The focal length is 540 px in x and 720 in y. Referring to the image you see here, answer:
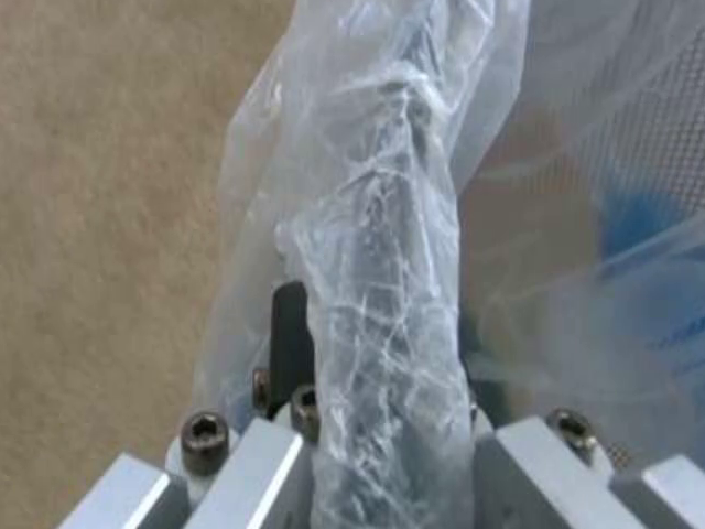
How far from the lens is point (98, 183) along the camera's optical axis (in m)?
0.518

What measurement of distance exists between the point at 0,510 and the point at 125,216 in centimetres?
23.0

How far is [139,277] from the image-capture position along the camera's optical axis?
1.663ft

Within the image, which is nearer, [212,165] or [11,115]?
[11,115]

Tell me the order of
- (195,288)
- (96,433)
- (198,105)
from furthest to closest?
(198,105), (195,288), (96,433)

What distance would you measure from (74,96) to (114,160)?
67 millimetres

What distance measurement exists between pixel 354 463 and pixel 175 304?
17.99 inches

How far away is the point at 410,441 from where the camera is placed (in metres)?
0.097

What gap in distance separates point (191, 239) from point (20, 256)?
0.532 ft

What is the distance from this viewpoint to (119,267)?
0.499m

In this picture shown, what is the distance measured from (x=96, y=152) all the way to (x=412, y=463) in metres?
0.523

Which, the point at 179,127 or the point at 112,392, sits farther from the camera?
the point at 179,127

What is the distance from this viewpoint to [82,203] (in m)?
0.501

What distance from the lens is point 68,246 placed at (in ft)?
1.572

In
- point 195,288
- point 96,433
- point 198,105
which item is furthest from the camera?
point 198,105

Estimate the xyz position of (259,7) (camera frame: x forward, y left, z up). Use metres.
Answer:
(0.730, 0.128, 0.264)

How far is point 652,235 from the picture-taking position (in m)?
0.227

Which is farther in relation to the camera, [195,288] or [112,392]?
[195,288]

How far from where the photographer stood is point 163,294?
1.684 feet

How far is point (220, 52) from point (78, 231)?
10.45 inches

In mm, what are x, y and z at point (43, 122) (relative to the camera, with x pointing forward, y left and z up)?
(509, 308, 107)

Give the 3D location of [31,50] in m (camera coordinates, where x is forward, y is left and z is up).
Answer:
(0.528, 0.333, 0.168)

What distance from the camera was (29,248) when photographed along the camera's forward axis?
45.9 centimetres
